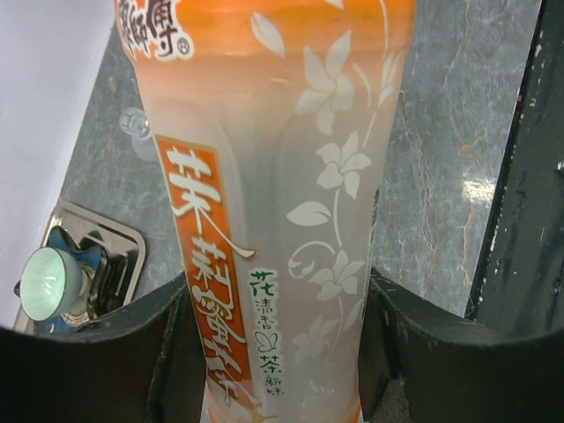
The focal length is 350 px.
Estimate the camera's range to the surface at column 174, row 362. 83 mm
How far back from the lens is the surface at column 501, row 49? 369 mm
I'd like to know the distance between the surface at column 196, row 300 and the surface at column 245, row 273. 25 mm
